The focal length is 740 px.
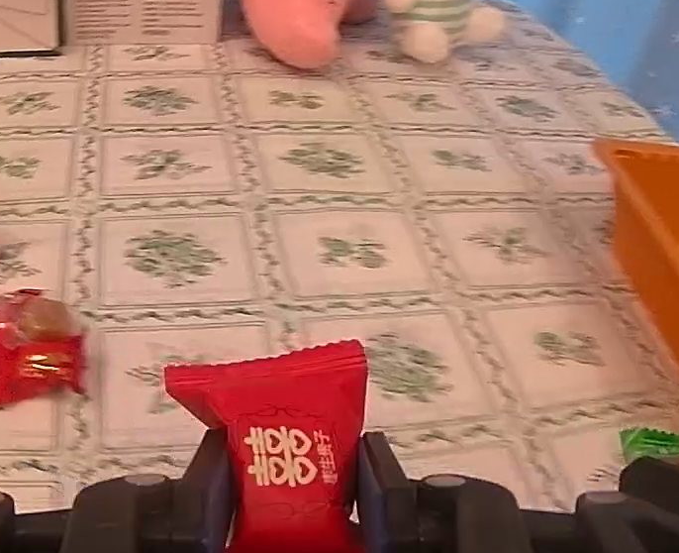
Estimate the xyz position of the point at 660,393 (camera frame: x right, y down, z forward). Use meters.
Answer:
(0.177, 0.064, 0.377)

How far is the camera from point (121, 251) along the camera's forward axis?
0.396 m

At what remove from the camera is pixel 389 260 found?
427 mm

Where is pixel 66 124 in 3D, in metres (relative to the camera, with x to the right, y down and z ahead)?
(-0.188, -0.105, 0.480)

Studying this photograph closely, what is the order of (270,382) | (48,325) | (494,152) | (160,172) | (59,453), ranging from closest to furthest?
(270,382) < (59,453) < (48,325) < (160,172) < (494,152)

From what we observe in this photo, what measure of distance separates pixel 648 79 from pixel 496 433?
2.645 ft

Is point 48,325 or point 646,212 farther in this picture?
point 646,212

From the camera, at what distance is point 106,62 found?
0.563 metres

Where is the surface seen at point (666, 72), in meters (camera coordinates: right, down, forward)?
(0.465, -0.285, 0.948)

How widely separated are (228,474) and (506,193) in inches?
15.92

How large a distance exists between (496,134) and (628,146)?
128 millimetres

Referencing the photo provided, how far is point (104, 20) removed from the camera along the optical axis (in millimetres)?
575

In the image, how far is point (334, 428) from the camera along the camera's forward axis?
0.478 feet

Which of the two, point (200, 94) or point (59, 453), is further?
point (200, 94)

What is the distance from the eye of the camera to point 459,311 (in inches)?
15.84

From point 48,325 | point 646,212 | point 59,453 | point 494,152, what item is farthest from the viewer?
point 494,152

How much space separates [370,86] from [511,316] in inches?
10.32

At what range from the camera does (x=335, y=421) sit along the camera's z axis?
0.147 meters

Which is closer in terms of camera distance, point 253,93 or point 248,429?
point 248,429

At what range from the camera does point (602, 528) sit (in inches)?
3.47

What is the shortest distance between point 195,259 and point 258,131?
0.466 ft

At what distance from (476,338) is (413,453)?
88 millimetres

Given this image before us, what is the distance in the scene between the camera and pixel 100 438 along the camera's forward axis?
11.96 inches
